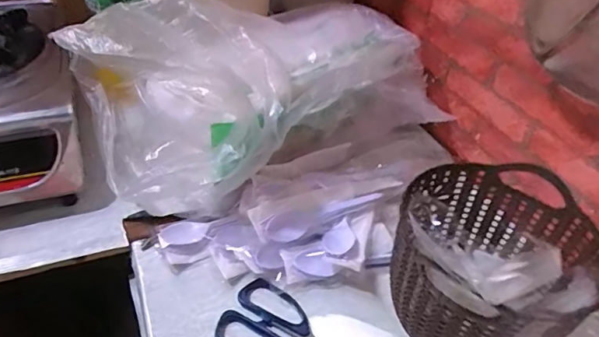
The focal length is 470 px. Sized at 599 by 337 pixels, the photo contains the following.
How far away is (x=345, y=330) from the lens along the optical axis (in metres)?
0.444

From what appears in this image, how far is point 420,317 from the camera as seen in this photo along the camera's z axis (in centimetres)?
40.9

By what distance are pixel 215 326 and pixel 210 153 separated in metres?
0.158

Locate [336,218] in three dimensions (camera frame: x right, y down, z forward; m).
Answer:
(0.039, 0.053, 0.514)

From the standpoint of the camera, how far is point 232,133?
435 millimetres

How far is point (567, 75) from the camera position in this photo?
1.400 ft

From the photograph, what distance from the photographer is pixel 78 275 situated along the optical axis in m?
0.472

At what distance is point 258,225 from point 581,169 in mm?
322

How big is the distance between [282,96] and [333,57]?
0.415ft

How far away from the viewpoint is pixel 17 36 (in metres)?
0.543

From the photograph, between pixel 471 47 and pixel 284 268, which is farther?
pixel 471 47

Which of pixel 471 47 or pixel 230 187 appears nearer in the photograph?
pixel 230 187

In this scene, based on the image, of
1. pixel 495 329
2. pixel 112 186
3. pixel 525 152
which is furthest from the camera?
pixel 525 152

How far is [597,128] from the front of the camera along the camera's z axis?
44.9 cm

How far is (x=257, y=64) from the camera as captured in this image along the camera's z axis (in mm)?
444

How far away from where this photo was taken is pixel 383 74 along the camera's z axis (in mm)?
530

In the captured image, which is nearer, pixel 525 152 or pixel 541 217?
pixel 541 217

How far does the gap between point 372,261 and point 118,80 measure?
365 mm

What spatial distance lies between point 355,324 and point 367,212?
12.7 cm

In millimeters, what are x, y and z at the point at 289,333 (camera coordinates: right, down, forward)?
(-10, 149, 436)

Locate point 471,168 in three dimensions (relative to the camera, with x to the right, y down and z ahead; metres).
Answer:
(0.162, -0.001, 0.462)

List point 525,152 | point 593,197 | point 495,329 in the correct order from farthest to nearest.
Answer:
1. point 525,152
2. point 593,197
3. point 495,329

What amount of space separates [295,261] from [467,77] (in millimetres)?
312
